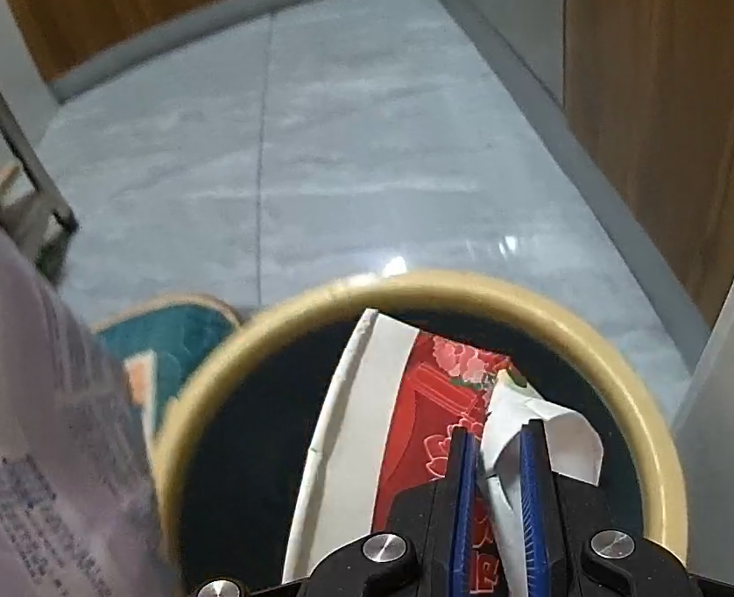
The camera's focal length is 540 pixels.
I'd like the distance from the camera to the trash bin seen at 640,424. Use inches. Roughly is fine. 8 in.
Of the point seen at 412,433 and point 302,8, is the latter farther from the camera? Yes.
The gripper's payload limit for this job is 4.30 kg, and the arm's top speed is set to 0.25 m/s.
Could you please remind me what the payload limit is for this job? The payload limit for this job is 4.30 kg.
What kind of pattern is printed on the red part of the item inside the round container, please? Flowers
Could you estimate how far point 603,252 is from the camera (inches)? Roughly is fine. 24 in.
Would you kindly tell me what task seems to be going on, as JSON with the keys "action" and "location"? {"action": "dropping off or picking up a piece of paper or card waste", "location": "round bin on the floor"}
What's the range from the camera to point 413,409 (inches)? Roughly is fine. 6 in.
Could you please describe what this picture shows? A black gripper with blue-lined jaws is positioned over a round, yellow-rimmed container holding a red and white piece of crumpled paper or card, on a grey tiled floor.
